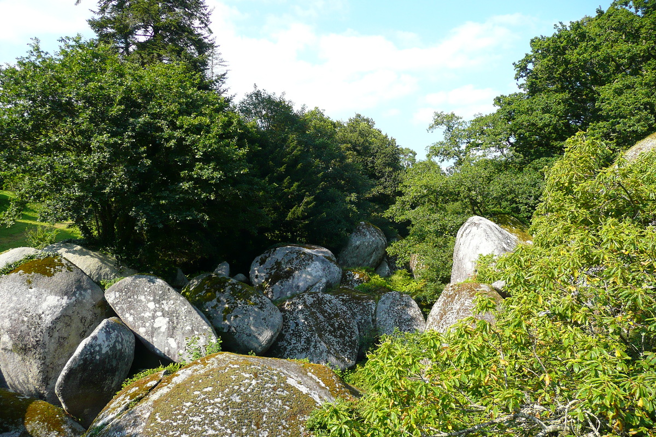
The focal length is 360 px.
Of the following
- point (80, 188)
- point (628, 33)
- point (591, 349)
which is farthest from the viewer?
point (628, 33)

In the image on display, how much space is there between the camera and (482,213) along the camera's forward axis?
17.6 metres

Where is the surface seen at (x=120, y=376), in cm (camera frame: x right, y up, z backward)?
(-500, -381, -878)

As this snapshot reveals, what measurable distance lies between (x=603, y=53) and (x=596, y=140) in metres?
17.6

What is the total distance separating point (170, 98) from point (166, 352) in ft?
29.0

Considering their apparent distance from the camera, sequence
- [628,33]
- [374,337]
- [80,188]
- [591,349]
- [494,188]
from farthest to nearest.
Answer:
[628,33], [494,188], [374,337], [80,188], [591,349]

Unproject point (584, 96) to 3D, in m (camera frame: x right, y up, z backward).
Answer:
(14.53, 6.92, -20.64)

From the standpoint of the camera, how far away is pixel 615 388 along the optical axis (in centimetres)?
318

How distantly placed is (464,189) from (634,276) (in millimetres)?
13060

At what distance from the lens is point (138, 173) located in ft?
39.6

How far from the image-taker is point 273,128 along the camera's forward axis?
73.1ft

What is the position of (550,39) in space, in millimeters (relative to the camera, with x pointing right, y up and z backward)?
(12495, 10073, -20453)

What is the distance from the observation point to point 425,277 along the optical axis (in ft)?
55.0

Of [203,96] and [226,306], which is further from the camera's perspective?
[203,96]

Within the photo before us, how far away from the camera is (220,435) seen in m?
5.66

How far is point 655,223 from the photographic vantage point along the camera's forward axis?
573cm

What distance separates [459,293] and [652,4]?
2297 cm

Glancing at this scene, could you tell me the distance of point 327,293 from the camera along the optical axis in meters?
15.0

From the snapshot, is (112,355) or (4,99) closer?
(112,355)

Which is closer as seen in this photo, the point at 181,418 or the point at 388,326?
the point at 181,418

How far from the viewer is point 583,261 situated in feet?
15.7

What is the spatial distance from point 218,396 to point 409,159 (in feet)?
94.9

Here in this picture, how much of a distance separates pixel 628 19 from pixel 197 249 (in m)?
26.7
